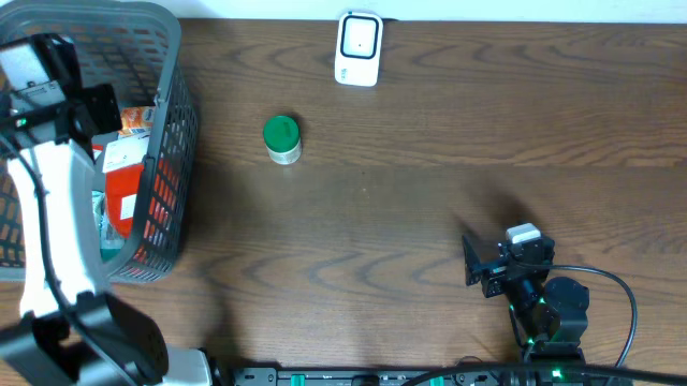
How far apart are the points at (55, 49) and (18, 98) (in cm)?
7.0
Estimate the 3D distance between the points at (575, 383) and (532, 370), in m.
0.052
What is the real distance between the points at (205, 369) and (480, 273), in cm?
42.8
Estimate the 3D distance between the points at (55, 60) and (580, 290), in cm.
69.5
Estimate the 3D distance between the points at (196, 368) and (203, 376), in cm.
1.6
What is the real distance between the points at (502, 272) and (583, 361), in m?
0.156
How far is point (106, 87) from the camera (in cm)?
69.6
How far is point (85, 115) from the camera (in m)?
0.545
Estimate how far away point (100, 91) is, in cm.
67.0
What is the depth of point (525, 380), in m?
0.650
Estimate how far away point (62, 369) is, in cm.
44.0
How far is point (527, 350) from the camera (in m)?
0.666
